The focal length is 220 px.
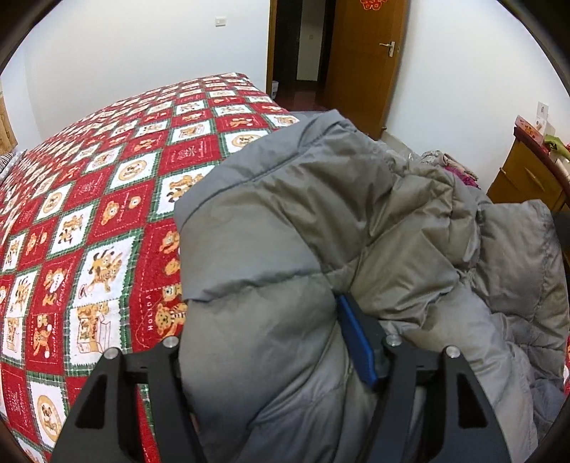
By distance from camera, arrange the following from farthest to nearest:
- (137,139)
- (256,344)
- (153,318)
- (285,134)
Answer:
1. (137,139)
2. (153,318)
3. (285,134)
4. (256,344)

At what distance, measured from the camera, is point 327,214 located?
11.2cm

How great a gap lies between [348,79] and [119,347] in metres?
2.55

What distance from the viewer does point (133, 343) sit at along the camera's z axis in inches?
5.20

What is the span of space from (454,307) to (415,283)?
32 millimetres

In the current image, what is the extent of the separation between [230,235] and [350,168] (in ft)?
0.24

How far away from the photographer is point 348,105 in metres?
1.90

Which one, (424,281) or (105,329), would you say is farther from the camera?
(105,329)

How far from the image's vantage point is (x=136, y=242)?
0.19 meters

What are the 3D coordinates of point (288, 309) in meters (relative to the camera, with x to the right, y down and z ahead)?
(0.004, 0.028, 0.087)

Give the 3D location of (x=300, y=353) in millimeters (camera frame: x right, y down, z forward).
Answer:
(9, 46, 83)

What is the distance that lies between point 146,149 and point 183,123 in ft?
0.40

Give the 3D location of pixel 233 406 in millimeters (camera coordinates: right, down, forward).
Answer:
(-17, 61, 63)

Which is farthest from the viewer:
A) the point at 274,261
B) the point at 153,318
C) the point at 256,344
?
the point at 153,318

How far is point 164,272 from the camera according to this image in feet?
0.57

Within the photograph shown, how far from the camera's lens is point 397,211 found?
0.380ft

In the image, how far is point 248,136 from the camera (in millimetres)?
333

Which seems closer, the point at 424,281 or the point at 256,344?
the point at 256,344

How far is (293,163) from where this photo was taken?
11.0 cm

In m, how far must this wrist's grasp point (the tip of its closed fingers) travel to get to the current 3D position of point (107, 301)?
0.16

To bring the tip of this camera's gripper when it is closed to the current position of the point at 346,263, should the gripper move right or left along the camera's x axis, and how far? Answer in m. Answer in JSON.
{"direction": "right", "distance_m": 0.040}

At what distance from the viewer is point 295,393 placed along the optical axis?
7.4 cm

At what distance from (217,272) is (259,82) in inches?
88.70

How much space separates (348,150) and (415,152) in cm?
189.4

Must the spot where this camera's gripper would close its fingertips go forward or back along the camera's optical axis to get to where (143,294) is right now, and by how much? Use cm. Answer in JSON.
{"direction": "forward", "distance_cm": 2.9}

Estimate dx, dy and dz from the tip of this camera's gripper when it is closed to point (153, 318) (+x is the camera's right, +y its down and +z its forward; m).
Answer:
(-0.101, 0.026, 0.017)

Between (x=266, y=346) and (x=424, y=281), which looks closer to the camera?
(x=266, y=346)
